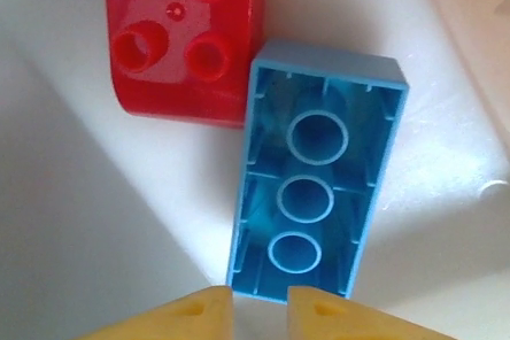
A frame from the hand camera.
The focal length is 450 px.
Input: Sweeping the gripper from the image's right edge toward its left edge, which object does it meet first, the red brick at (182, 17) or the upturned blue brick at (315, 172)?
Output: the upturned blue brick
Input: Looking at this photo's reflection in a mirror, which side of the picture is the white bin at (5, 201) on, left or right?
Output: right
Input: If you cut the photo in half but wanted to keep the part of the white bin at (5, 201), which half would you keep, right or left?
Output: left
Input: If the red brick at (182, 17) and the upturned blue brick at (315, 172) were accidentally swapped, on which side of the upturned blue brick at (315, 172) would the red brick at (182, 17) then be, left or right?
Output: right
